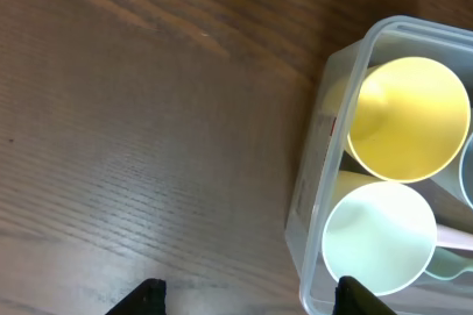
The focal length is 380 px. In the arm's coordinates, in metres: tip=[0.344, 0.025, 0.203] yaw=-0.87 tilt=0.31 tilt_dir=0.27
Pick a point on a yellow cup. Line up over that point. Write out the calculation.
Yellow cup: pixel (410, 121)
Where the gripper would land: (205, 159)
Offset right in the picture: about 0.147 m
Offset up in the picture: about 0.033 m
Picture right, in the arm's axes = (cos(yaw), sin(yaw)) = (cos(-0.87), sin(-0.87)) = (0.645, -0.764)
Picture up, in the arm's axes = (-sin(yaw), cos(yaw)) = (0.764, 0.645)
Move = offset right * picture right + offset up * picture up = 0.147 * (0.645, -0.764) + 0.033 * (0.764, 0.645) = (0.120, -0.091) m
Target = tip + move = (0.344, 0.025) + (0.120, -0.091) = (0.464, -0.066) m
Distance to move = sqrt(0.120^2 + (-0.091)^2) = 0.151 m
Lined up already (within 0.02 m)? 0.151 >= 0.02, so no
